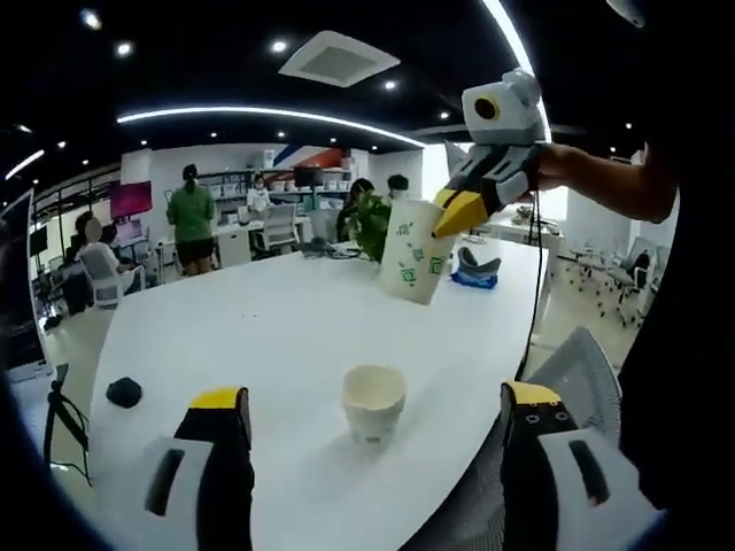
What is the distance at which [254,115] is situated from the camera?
11.346 ft

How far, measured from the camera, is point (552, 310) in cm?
224.3

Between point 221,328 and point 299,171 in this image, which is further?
point 299,171

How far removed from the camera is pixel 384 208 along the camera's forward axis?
0.910 metres

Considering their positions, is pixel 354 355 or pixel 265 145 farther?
pixel 265 145

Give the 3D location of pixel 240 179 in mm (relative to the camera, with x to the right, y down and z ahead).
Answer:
(-2840, -2048, 4382)

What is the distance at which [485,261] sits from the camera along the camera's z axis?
3.794ft

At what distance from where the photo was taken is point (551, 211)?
3.728 m

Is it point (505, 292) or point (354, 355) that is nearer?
point (354, 355)

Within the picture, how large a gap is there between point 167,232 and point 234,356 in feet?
12.124

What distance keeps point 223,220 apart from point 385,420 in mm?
5252

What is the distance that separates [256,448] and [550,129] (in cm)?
557.6

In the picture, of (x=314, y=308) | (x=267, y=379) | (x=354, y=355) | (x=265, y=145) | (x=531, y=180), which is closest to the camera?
(x=531, y=180)

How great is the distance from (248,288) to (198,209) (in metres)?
1.754

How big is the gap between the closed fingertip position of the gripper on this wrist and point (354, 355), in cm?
36.1

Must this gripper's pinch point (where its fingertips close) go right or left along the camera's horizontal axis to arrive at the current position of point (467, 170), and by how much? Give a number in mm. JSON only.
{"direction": "right", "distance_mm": 96}

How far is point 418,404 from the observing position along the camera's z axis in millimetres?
338

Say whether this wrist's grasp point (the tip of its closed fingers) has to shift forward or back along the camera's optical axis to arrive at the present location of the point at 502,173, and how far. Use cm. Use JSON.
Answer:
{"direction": "forward", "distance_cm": 5.1}

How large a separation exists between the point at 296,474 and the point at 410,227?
0.311 meters

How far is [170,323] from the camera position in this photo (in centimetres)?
51.8

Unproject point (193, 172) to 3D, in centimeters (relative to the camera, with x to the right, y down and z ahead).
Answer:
(-177.3, -101.1, 176.2)

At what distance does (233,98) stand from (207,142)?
1.712 m

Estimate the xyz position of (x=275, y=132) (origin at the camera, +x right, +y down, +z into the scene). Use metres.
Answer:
(-2.238, -3.258, 4.552)

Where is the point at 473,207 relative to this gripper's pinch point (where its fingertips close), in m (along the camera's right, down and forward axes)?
(0.084, -0.105, 0.056)

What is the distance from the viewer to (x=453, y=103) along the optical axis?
11.794ft

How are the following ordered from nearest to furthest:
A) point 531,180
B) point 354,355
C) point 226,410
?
point 226,410 → point 531,180 → point 354,355

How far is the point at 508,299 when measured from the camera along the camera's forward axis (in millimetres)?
706
